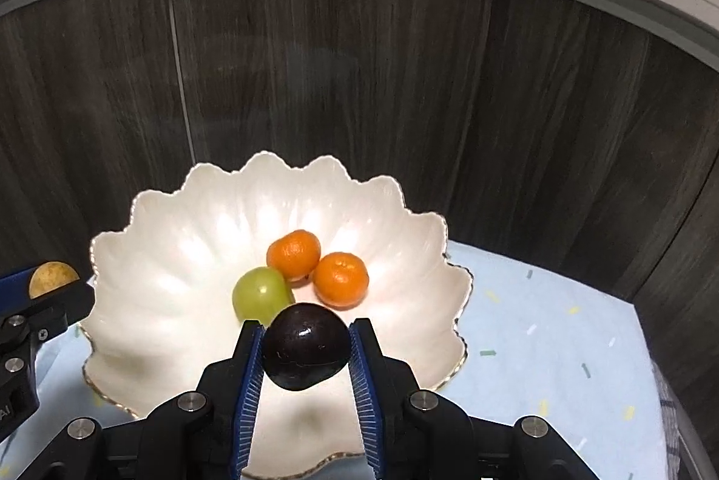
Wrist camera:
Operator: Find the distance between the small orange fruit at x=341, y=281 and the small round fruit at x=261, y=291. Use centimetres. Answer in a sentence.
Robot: The distance of the small orange fruit at x=341, y=281 from the small round fruit at x=261, y=291 is about 6.3 cm.
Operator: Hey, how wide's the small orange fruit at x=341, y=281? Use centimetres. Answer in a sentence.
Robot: The small orange fruit at x=341, y=281 is approximately 4.3 cm in width.
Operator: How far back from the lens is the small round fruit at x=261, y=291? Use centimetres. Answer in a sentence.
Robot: From the viewpoint of this photo, the small round fruit at x=261, y=291 is 26.0 cm away.
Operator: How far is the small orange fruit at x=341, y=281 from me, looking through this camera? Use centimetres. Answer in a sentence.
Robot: The camera sees the small orange fruit at x=341, y=281 at a depth of 28.3 cm.
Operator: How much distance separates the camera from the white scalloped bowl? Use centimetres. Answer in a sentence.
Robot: The camera sees the white scalloped bowl at a depth of 28.3 cm.
